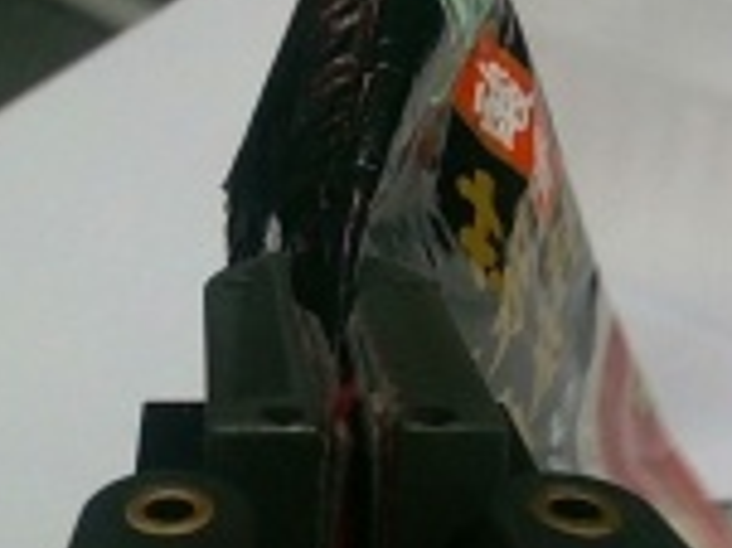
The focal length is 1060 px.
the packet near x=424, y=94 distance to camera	12.7 cm
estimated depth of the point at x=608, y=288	36.6 cm
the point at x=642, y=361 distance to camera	34.1 cm
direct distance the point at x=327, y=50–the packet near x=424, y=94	1.3 cm
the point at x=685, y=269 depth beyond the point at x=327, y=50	21.4 cm
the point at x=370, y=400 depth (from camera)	8.2 cm
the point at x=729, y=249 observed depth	32.0 cm
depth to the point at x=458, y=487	7.7 cm
